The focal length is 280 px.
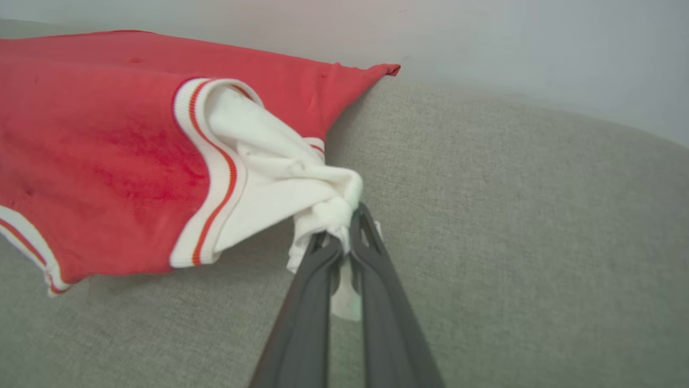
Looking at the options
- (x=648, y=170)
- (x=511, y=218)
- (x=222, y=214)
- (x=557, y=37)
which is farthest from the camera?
(x=557, y=37)

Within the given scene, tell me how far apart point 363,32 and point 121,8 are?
1.458ft

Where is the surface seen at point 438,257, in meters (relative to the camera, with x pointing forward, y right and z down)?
(0.162, 0.054, 0.037)

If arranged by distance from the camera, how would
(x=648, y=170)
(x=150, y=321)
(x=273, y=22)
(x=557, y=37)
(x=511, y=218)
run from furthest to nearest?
(x=273, y=22)
(x=557, y=37)
(x=648, y=170)
(x=511, y=218)
(x=150, y=321)

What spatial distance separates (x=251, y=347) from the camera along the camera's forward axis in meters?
0.133

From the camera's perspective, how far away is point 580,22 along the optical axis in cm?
32.4

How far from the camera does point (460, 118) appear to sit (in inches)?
9.21

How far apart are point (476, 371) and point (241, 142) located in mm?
150

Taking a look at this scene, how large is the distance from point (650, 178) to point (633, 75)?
24.2cm

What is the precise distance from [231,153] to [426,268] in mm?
119

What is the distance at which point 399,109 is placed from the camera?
23.3cm

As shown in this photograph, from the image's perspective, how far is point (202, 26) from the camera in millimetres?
464

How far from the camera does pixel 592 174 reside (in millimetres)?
209

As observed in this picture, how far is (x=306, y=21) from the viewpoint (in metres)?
0.415

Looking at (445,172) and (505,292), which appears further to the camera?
(445,172)

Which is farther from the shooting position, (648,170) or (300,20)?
(300,20)

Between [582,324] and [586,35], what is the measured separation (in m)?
0.367

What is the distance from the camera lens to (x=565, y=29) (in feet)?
1.097

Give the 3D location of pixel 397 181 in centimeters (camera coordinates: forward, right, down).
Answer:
(18.9, 3.6, -0.8)

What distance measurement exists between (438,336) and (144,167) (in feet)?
0.521

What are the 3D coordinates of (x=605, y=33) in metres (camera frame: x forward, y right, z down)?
(0.324, 0.317, -0.195)

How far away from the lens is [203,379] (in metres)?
0.126

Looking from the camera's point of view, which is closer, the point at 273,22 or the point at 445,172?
the point at 445,172
